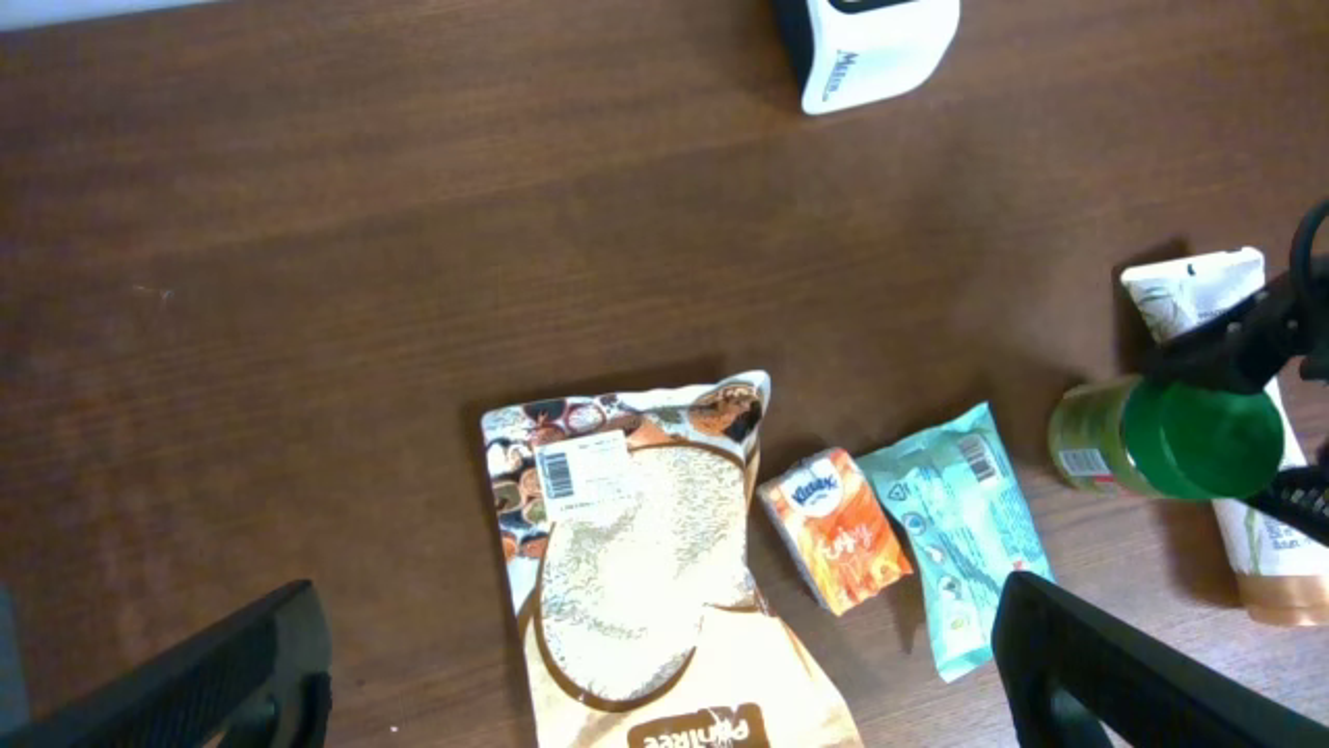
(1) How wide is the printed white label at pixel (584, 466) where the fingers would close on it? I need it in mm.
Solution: 47 mm
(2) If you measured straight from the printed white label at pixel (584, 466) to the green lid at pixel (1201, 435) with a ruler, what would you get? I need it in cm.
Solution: 30.0 cm
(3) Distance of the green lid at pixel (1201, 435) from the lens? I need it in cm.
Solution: 31.6 cm
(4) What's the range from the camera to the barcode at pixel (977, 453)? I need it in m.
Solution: 0.359 m
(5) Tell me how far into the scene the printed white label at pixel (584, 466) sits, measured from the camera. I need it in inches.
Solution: 14.1 in
